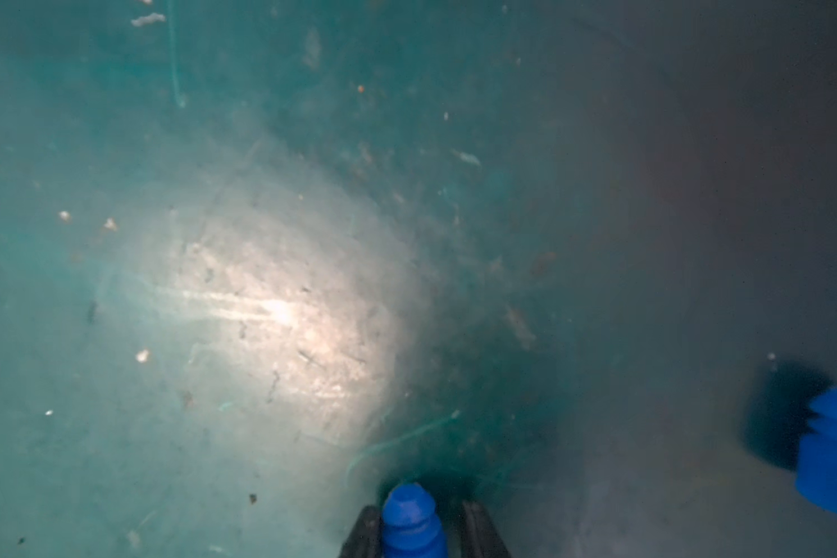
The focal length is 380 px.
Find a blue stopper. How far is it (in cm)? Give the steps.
Pixel: (414, 539)
Edge pixels: (383, 548), (445, 539)
Size in pixels = √((445 − 383)² + (548 − 539)²) = 63 px
Real size ≈ 1.4 cm
Distance from the camera = focal length × real size ÷ size in pixels = 380 × 1.4 ÷ 63 = 8.4 cm
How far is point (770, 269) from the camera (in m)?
0.078
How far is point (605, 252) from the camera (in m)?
0.081
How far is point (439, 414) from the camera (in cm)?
9.2
